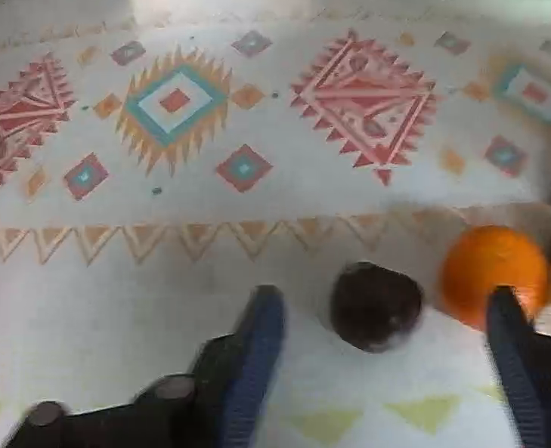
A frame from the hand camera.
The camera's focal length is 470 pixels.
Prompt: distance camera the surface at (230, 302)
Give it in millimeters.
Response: 155 mm or so.

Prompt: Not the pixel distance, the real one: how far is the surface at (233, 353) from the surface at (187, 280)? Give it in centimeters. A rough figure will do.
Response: It comes to 7 cm.

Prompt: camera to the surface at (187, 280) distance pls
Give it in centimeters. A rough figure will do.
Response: Roughly 16 cm.

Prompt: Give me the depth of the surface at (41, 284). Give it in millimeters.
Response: It's about 161 mm away.

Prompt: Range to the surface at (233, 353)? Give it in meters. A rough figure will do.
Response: Roughly 0.09 m from the viewpoint.

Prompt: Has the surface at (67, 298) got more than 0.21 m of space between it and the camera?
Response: No.

